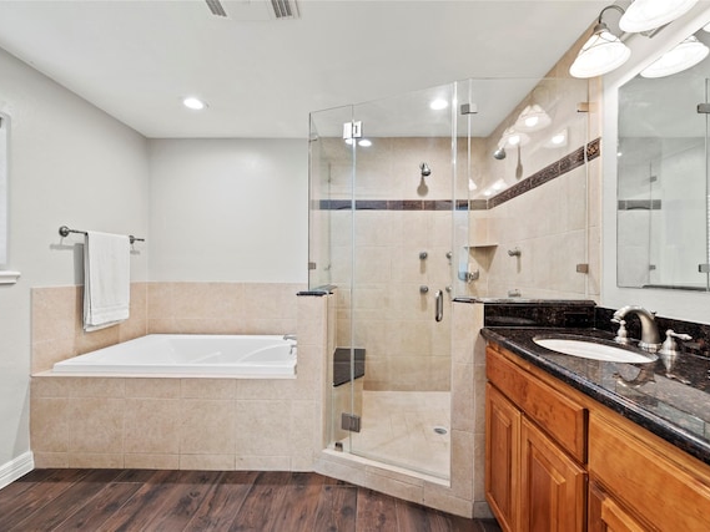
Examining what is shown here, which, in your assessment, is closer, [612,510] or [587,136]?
[612,510]

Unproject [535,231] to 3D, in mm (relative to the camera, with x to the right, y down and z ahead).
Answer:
(1135, -218, 2074)

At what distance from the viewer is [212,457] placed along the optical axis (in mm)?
2073

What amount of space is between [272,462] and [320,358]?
2.26 feet

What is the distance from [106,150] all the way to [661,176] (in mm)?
3575

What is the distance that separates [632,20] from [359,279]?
1.75 meters

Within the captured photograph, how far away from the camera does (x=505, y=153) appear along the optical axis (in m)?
2.26

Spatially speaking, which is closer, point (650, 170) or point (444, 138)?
point (650, 170)

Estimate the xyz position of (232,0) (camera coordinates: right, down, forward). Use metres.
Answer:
(-0.53, -1.17, 1.51)

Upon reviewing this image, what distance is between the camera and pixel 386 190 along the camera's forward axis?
238 centimetres

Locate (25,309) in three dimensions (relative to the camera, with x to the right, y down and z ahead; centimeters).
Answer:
(-197, 26, 209)

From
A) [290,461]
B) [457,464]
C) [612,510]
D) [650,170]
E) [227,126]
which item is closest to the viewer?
[612,510]

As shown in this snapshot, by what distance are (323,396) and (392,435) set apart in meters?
0.50

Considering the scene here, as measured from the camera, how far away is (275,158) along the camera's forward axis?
3273mm

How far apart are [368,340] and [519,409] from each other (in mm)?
1171

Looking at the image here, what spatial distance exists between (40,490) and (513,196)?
3256mm

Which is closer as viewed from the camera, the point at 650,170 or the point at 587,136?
the point at 650,170

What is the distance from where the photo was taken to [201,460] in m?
2.08

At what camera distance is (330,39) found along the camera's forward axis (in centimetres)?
179

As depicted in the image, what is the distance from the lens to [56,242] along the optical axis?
2326mm

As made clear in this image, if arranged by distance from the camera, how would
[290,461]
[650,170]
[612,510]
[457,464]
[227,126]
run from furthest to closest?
[227,126], [290,461], [457,464], [650,170], [612,510]

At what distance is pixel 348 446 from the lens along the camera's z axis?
2041 millimetres

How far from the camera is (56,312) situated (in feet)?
7.55
